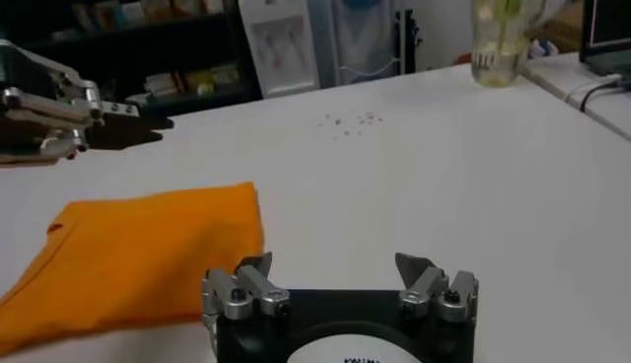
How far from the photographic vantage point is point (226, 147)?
0.529m

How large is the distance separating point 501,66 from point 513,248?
36.0 cm

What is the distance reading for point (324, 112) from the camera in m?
0.571

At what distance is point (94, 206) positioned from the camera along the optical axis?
441 mm

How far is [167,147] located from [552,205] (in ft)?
1.856

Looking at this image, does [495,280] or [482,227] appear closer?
[495,280]

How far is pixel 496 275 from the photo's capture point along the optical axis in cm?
27.4

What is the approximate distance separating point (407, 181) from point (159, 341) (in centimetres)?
30.3

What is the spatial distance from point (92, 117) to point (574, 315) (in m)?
0.363

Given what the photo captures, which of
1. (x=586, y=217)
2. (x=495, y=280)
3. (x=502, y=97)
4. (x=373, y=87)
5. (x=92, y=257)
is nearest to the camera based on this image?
(x=495, y=280)

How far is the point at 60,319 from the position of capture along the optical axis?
0.305 metres

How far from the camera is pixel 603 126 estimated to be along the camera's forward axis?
0.413m

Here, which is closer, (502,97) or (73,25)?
(502,97)

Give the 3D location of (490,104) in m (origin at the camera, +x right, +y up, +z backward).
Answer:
(0.270, 0.124, -0.505)

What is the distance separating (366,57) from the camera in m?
1.905

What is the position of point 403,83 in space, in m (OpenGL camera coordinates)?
(0.163, 0.191, -0.620)

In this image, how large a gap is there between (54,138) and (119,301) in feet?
0.594

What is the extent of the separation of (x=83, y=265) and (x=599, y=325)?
0.481 m

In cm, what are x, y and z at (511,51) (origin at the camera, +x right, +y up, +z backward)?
(30.6, 20.8, -50.9)

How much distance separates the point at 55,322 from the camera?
30.3cm

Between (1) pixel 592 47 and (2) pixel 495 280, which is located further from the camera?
(1) pixel 592 47

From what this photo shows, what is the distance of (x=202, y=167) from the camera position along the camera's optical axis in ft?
1.612

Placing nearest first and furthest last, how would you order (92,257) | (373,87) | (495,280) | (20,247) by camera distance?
1. (495,280)
2. (92,257)
3. (20,247)
4. (373,87)
